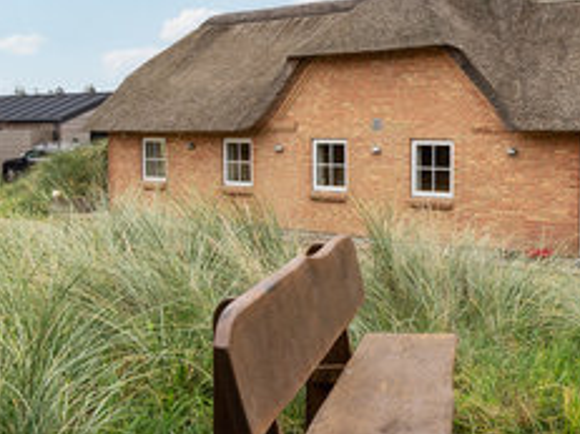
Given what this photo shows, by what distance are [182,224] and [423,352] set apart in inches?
119

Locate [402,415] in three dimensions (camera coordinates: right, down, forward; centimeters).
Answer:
(38, 66, 278)

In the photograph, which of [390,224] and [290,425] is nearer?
[290,425]

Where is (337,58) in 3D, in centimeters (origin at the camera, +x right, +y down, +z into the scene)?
(89, -282, 1515)

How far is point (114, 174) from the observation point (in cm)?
2016

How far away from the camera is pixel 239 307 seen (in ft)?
7.52

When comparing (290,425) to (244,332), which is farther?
(290,425)

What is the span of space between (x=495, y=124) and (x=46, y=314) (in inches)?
420

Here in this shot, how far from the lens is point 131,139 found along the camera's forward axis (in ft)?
64.5

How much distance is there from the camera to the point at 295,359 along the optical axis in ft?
8.89

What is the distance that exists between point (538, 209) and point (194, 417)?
10.2m

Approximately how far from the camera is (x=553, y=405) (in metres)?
4.00

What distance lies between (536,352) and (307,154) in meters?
11.4

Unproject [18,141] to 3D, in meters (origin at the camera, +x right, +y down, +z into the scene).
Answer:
(-11.65, -3.27, 38.92)

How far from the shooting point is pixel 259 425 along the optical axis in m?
2.21

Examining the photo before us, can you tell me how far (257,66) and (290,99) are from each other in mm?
2101

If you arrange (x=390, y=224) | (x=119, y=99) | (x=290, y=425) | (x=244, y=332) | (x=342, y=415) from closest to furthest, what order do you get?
1. (x=244, y=332)
2. (x=342, y=415)
3. (x=290, y=425)
4. (x=390, y=224)
5. (x=119, y=99)

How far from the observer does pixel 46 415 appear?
2750 millimetres

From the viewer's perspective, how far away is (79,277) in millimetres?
4563

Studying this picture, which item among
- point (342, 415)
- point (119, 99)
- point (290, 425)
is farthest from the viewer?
point (119, 99)

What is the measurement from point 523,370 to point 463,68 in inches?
378

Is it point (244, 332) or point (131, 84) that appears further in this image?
point (131, 84)

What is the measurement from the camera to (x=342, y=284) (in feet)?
12.0
